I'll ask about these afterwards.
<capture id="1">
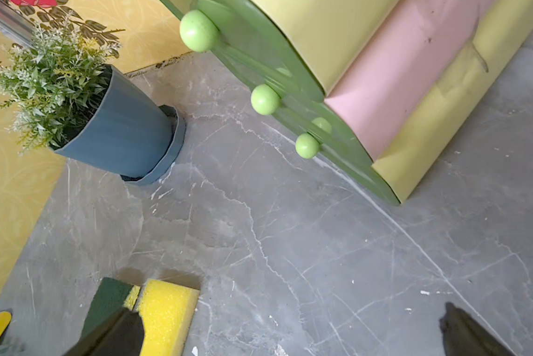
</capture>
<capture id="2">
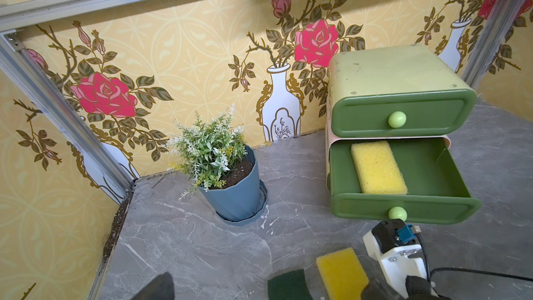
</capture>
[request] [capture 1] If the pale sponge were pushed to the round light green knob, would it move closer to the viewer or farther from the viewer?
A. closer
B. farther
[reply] A. closer
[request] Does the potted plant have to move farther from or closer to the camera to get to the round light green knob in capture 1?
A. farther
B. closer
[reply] B. closer
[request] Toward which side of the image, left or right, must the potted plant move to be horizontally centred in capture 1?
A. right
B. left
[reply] A. right
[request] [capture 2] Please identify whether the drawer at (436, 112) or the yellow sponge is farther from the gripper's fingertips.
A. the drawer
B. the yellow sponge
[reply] A. the drawer
